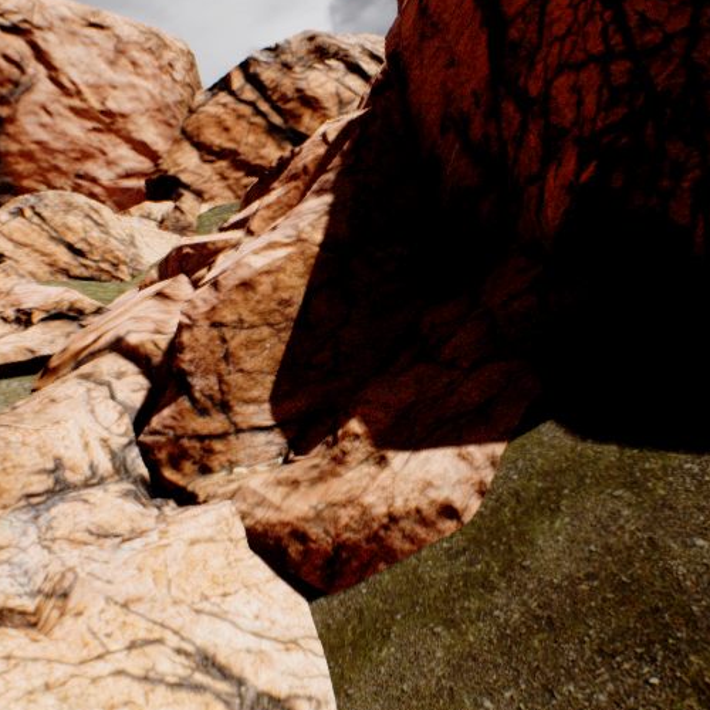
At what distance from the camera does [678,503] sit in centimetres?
588

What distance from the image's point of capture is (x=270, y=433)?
1157cm

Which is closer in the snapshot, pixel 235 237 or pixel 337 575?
pixel 337 575

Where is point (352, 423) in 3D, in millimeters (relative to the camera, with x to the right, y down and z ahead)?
(-28, 1451, 9998)

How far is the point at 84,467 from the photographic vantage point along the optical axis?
36.0 feet

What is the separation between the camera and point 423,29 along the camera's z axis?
13832mm

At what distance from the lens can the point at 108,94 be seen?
33574 mm

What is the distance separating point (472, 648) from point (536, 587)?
1.21 metres

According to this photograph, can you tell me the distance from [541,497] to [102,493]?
9283mm

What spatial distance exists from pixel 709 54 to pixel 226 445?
523 inches

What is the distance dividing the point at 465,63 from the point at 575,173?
18.5ft

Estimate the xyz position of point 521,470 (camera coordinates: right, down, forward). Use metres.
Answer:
(2.81, 1.91, 7.67)

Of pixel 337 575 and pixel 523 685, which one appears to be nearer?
pixel 523 685

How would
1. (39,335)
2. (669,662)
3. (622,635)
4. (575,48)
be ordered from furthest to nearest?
(39,335) > (575,48) > (622,635) > (669,662)

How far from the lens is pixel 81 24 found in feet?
107

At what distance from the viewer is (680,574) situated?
17.8ft

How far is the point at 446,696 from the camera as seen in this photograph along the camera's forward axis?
249 inches

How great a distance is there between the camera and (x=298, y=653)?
25.2 feet

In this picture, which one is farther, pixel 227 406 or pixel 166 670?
pixel 227 406

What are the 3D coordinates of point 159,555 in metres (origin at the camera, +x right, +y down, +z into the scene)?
(-3.45, 3.53, 8.51)

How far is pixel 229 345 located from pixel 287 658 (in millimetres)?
7183

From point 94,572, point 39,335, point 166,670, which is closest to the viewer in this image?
point 166,670

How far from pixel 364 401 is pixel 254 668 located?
499 cm
